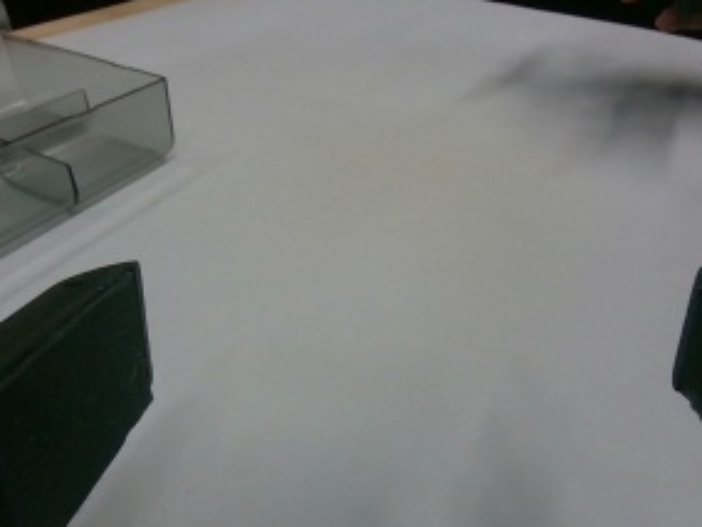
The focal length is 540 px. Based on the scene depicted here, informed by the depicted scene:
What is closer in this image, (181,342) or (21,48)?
(181,342)

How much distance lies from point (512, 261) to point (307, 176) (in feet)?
0.372

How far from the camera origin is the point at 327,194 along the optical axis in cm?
26.9

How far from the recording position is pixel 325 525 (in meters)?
0.143

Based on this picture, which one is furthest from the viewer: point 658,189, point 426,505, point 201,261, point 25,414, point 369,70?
point 369,70

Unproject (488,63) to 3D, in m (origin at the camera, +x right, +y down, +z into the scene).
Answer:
(0.111, -0.161, 0.428)

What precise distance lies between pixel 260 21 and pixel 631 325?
0.415 meters

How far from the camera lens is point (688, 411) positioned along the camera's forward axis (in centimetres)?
17.6

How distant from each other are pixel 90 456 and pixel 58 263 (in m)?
0.170

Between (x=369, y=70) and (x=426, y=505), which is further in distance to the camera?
(x=369, y=70)

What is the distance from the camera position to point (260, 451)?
0.159 meters

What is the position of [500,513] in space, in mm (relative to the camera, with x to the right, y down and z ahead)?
(42, 69, 147)

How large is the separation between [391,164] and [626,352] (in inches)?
6.09

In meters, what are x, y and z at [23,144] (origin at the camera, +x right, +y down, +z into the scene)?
(-0.124, -0.045, 0.205)

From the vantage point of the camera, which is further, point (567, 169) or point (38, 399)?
point (567, 169)

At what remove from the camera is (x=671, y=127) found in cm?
35.2

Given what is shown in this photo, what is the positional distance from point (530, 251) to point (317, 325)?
106 mm

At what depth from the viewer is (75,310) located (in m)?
0.072

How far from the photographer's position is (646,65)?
44.1cm

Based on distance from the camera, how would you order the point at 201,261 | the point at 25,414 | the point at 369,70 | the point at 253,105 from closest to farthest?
the point at 25,414, the point at 201,261, the point at 253,105, the point at 369,70

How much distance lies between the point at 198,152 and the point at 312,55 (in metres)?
0.173

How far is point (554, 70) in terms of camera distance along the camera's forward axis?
42.2 cm

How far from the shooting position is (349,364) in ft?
0.608
